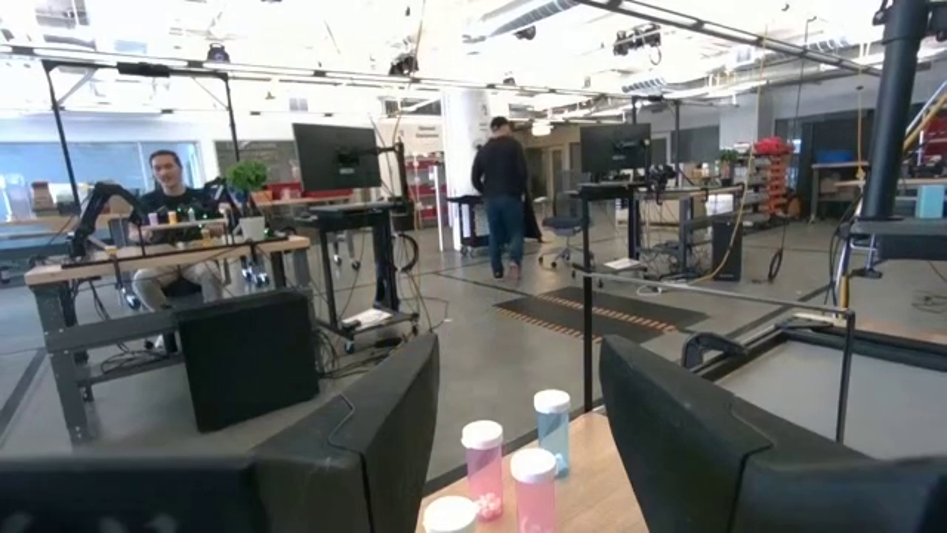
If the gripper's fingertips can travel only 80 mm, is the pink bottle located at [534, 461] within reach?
no
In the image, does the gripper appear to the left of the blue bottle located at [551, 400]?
yes
